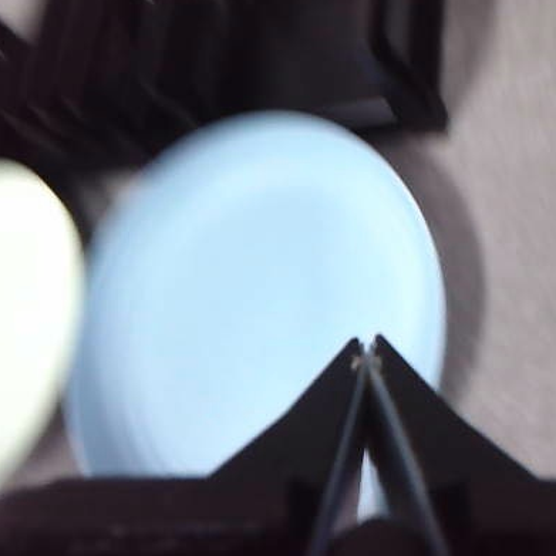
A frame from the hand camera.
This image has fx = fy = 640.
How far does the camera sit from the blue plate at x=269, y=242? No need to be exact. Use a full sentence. Relative to the camera, the blue plate sits at a depth of 325 millimeters.
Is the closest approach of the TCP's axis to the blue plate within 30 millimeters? Nope
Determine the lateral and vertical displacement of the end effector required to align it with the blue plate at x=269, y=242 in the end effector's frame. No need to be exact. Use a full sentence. The in-plane displacement from the gripper axis to the blue plate at x=269, y=242 amounts to 50 millimeters left and 51 millimeters down.
